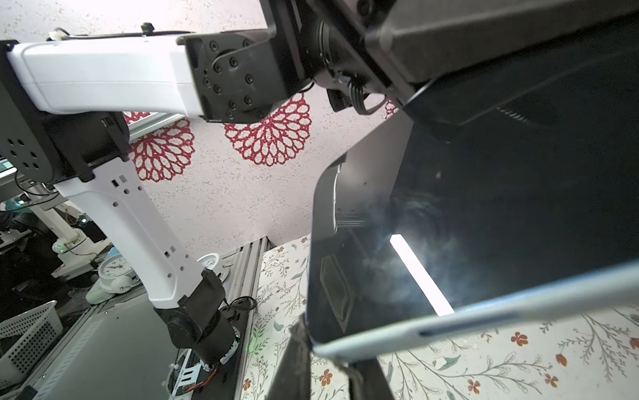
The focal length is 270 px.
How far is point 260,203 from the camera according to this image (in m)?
0.735

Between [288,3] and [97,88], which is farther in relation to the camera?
[97,88]

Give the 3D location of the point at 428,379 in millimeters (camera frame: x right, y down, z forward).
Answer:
(134, 202, 323)

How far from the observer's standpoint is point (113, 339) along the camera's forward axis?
667 millimetres

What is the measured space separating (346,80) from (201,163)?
1.970 feet

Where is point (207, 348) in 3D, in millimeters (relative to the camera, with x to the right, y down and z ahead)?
(-177, 218, 437)

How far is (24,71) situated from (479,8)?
34.2cm

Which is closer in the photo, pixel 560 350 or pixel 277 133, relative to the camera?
pixel 560 350

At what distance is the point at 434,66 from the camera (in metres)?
0.086

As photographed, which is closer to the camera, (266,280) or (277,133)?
(266,280)

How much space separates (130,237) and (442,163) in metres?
0.376

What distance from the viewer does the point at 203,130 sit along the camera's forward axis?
0.642 meters

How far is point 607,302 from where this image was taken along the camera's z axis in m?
0.041

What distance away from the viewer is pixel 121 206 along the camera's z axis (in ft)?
1.064

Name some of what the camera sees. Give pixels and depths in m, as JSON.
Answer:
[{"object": "case", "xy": [489, 301], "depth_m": 0.050}, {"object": "glossy screen", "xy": [531, 206], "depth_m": 0.053}]

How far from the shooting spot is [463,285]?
0.055m

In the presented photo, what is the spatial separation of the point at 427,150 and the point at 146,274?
0.401 metres

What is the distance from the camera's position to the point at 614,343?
277 mm
